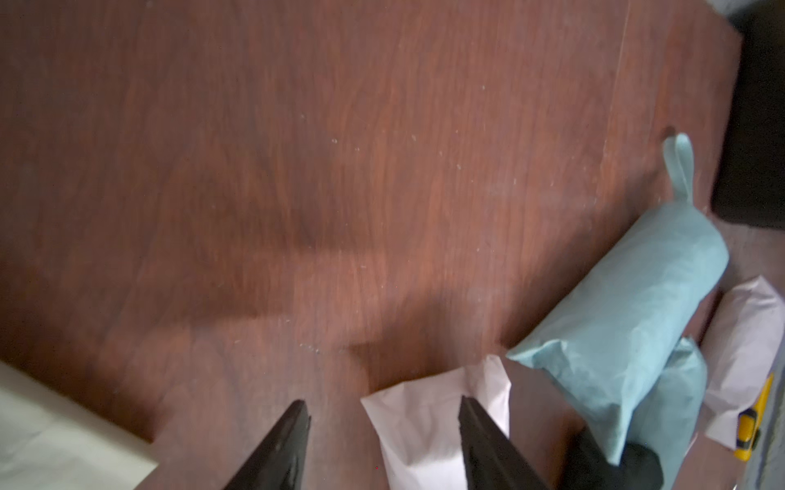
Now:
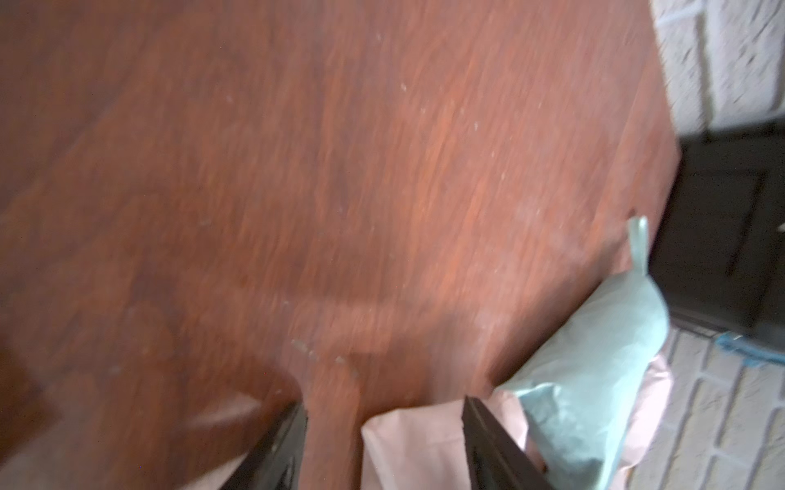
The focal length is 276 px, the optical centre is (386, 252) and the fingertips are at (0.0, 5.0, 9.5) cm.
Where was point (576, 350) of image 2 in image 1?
[589, 303]
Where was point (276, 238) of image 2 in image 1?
[269, 281]
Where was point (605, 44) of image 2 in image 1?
out of view
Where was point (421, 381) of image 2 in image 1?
[423, 356]
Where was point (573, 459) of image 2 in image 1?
[595, 406]
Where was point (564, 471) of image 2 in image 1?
[591, 418]
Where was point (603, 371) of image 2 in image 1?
[618, 318]
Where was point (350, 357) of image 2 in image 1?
[350, 348]
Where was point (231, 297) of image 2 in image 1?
[249, 325]
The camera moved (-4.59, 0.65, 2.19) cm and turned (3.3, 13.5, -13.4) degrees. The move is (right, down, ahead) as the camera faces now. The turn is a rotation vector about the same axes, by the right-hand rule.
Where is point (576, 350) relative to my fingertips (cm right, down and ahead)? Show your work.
In image 1: (589, 303)
Lens distortion: small
With the camera's turn undone = (589, 303) rotated by (-3.3, -13.5, 13.4) degrees = (489, 346)
Disparity in x = 489 - 576 = -87 px
Pixels from centre = 489 - 386 = 103 px
Depth = (focal length * move right - pixels from centre * move ahead) / disparity = (276 * (-4.59) - 103 * 2.19) / (-87) = (-1266.84 - 225.57) / (-87) = -1492.41 / (-87) = 17.2 cm
Right of the camera ≈ 11.9 cm
Down from the camera ≈ 5.8 cm
Offset = (right, down, depth) - fingertips = (11.9, 5.8, 17.2) - (0.0, 5.0, 9.5) = (11.9, 0.8, 7.7) cm
Between the fingers? no
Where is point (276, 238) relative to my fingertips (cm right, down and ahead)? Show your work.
In image 1: (269, 281)
Lens distortion: small
With the camera's turn undone = (269, 281) rotated by (-3.3, -13.5, 13.4) degrees = (175, 262)
Disparity in x = 175 - 276 = -101 px
Pixels from centre = 175 - 386 = -211 px
Depth = (focal length * move right - pixels from centre * move ahead) / disparity = (276 * (-4.59) - (-211) * 2.19) / (-101) = (-1266.84 - (-462.09)) / (-101) = -804.75 / (-101) = 8.0 cm
Right of the camera = (x - centre x) * depth / focal length = (276 - 386) * 8.0 / 276 = -3.2 cm
Down from the camera = (y - centre y) * depth / focal length = (238 - 252) * 8.0 / 276 = -0.4 cm
Offset = (right, down, depth) - fingertips = (-3.2, -0.4, 8.0) - (0.0, 5.0, 9.5) = (-3.2, -5.4, -1.5) cm
Between the fingers? no
